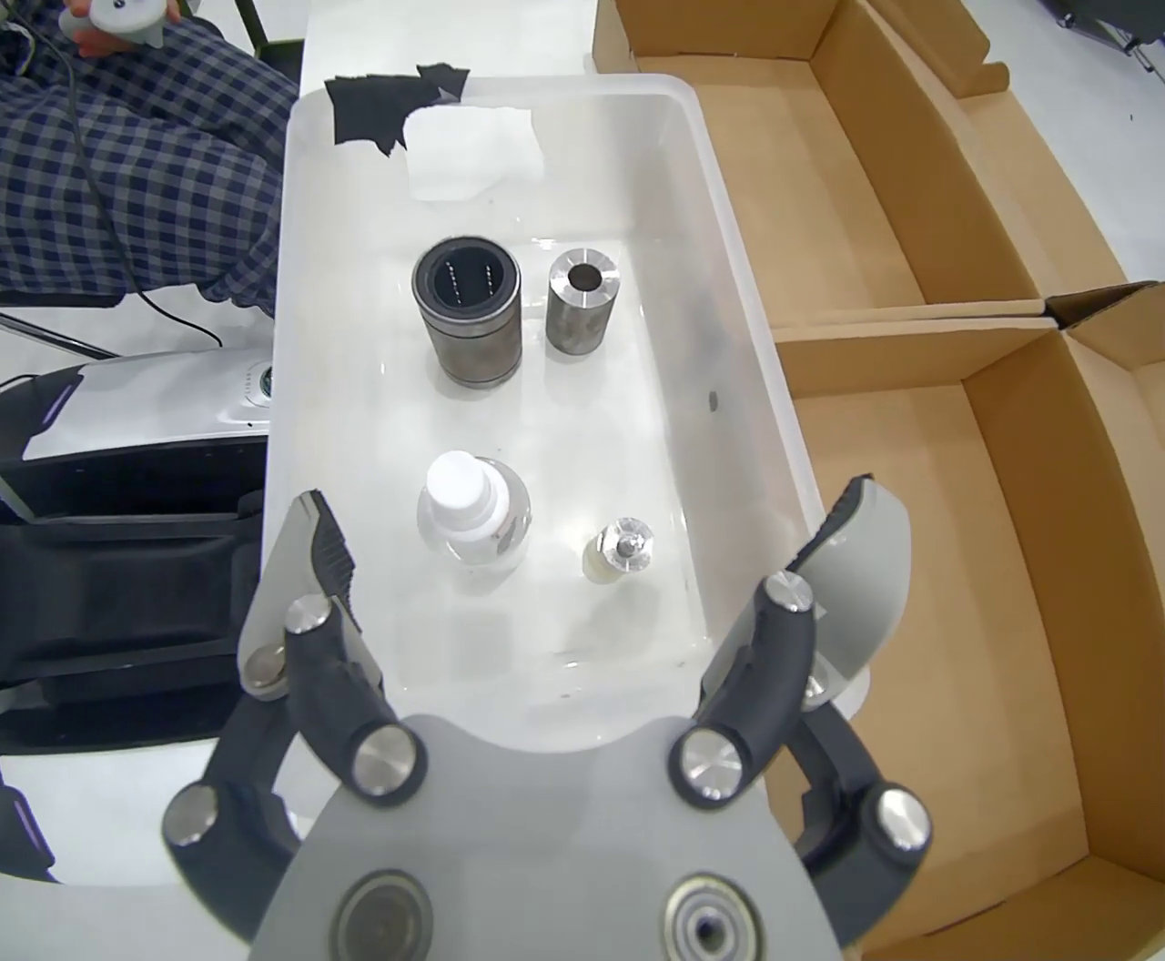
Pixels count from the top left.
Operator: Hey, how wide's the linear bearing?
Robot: 4.6 centimeters.
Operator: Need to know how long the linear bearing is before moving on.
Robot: 8.0 centimeters.
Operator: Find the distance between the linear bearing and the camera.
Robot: 20.1 centimeters.
